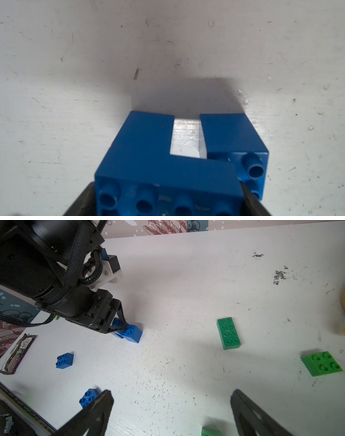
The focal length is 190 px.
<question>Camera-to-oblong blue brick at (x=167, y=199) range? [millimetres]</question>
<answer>84 mm</answer>
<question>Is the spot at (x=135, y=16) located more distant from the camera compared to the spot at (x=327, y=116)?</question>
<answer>no</answer>
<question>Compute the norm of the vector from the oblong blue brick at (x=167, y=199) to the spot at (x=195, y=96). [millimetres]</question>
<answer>66 mm</answer>
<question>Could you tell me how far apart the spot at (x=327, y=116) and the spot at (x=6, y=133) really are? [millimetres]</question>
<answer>234 mm</answer>
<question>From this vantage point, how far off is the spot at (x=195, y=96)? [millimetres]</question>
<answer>131 mm</answer>
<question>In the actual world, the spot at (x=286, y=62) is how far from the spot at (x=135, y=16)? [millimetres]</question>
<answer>96 mm</answer>
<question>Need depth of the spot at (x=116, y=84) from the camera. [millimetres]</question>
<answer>128 mm</answer>
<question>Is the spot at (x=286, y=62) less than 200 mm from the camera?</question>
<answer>yes</answer>
